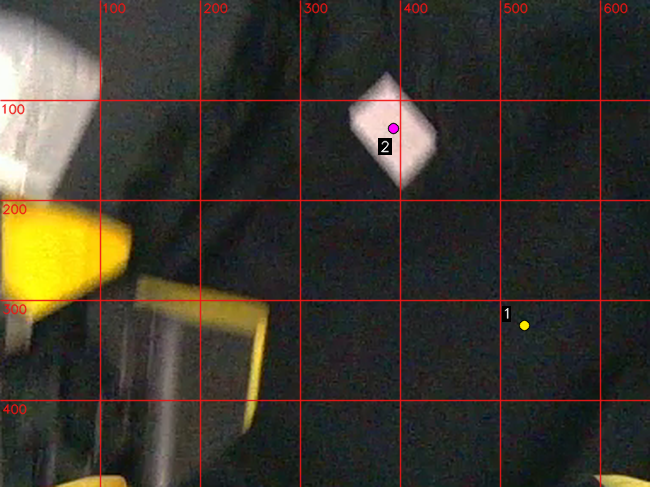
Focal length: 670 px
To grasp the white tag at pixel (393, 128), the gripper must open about thirty-six millimetres.
